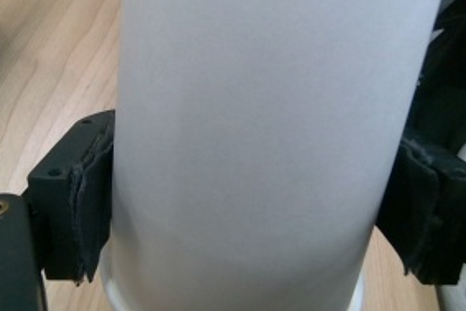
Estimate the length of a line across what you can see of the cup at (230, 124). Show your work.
Actual size: about 5.7 cm
Opposite edges: (117, 116), (399, 137)
Size in pixels = sqrt((399 - 117)^2 + (137 - 116)^2) = 283 px
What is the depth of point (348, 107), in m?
0.06
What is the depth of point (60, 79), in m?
0.21
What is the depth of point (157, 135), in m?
0.07
